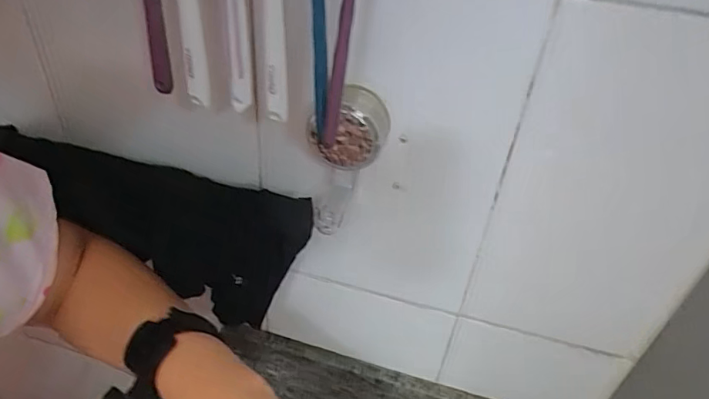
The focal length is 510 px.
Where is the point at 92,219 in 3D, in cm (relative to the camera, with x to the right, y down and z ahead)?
(-21.5, 1.7, 41.4)

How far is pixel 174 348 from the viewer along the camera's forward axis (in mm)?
319

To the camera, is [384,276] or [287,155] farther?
[384,276]

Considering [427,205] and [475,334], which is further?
[475,334]

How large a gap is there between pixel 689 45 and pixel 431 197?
210 mm

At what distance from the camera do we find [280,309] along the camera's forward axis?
1.820 ft

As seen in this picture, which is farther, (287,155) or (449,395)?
(449,395)

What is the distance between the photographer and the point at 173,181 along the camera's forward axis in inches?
15.98

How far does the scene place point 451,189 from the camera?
0.407 metres

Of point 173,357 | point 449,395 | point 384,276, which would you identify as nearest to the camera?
point 173,357

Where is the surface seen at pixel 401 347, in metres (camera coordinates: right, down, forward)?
(0.051, 0.161, 0.548)

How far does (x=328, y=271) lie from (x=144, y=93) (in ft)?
0.757

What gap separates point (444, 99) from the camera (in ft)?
1.730

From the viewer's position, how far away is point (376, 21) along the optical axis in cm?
43.0

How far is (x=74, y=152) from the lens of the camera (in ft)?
1.383

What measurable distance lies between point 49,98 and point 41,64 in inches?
1.24

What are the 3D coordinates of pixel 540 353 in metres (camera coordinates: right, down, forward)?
(0.181, 0.151, 0.493)

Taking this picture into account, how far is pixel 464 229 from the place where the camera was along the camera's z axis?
0.433 meters

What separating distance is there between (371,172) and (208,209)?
5.28 inches

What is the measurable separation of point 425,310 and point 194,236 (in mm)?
229

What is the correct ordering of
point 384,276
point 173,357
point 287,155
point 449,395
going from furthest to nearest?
point 449,395 → point 384,276 → point 287,155 → point 173,357

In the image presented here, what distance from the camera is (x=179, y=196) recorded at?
40.4 cm

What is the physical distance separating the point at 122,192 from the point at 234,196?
0.302 ft
